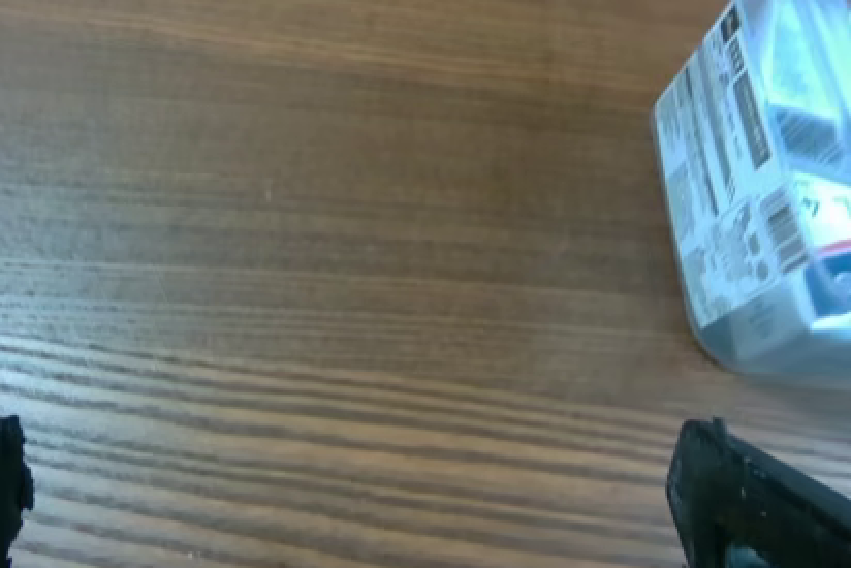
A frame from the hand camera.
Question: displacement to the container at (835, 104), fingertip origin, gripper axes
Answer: The move that takes the tool tip to the container at (835, 104), in its own frame, is 11.1 cm right, 2.9 cm up and 7.7 cm forward.

